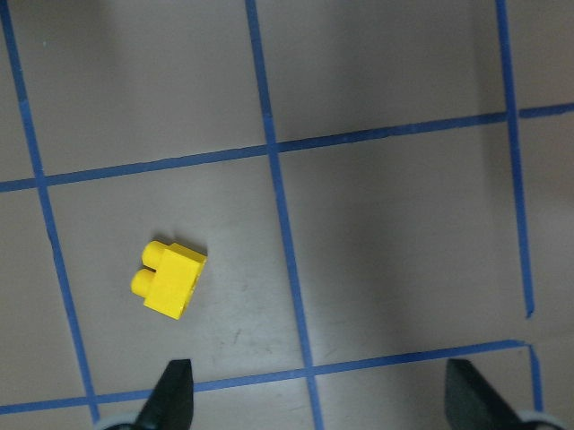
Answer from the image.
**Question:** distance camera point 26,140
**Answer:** about 41.6 centimeters

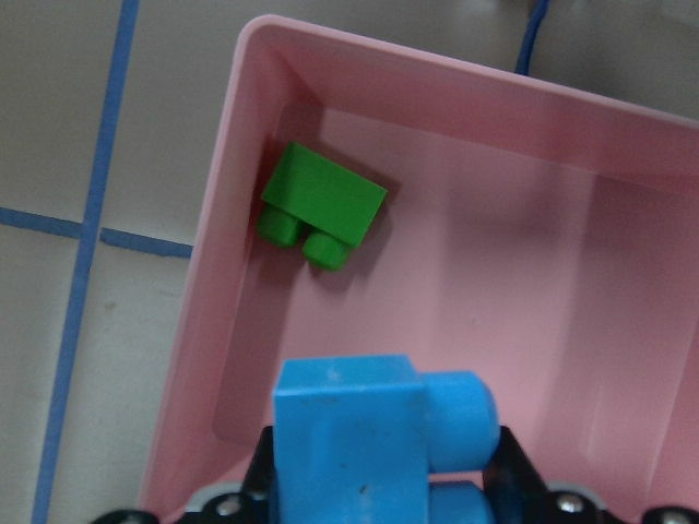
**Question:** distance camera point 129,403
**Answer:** about 33.0 centimeters

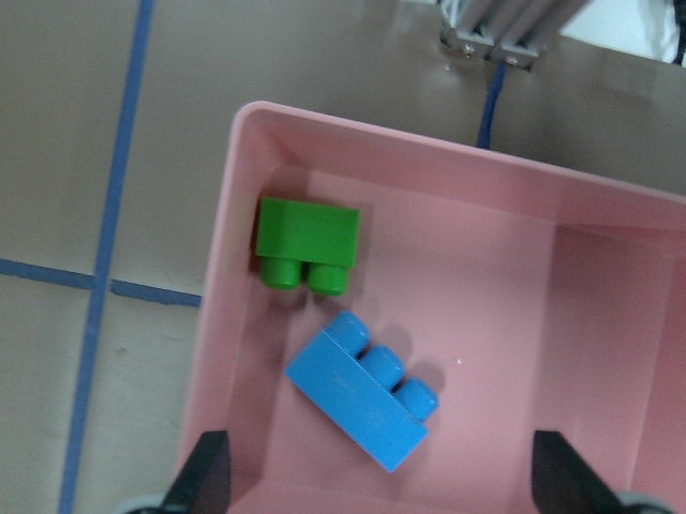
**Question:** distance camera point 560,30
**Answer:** about 30.7 centimeters

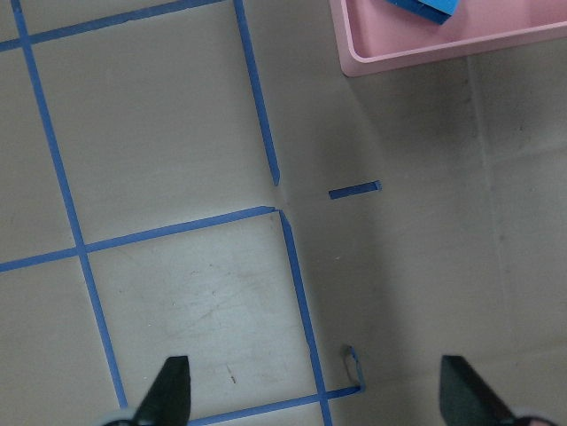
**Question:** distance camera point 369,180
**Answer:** about 47.5 centimeters

